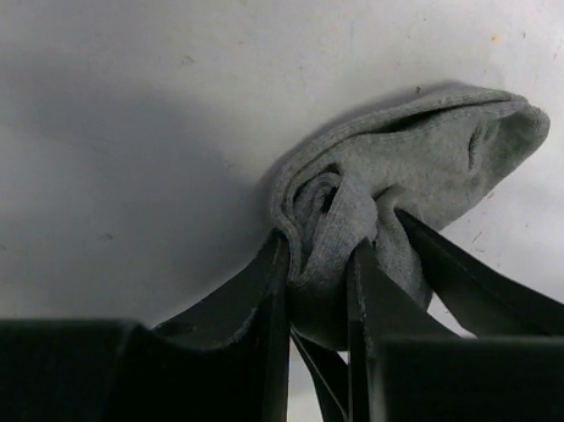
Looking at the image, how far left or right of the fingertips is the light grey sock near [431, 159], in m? Right 0.039 m.
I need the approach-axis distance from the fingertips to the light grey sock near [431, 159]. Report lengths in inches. 1.7 in.
